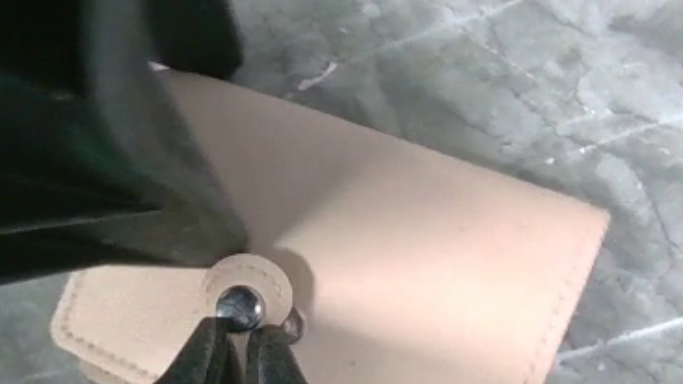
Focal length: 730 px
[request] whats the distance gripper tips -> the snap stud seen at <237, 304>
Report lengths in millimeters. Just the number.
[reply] 7
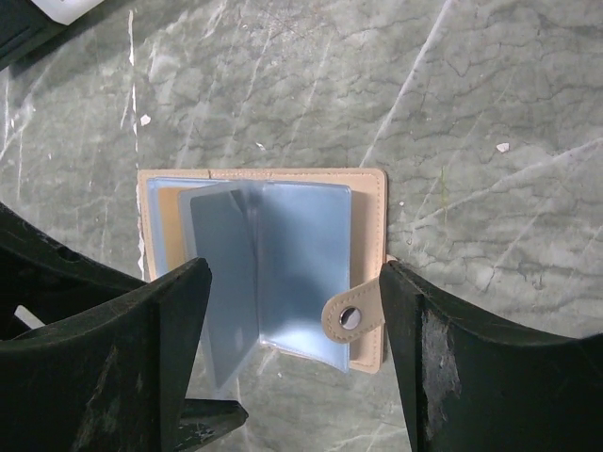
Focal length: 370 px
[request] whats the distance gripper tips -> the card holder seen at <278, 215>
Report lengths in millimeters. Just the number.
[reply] 50
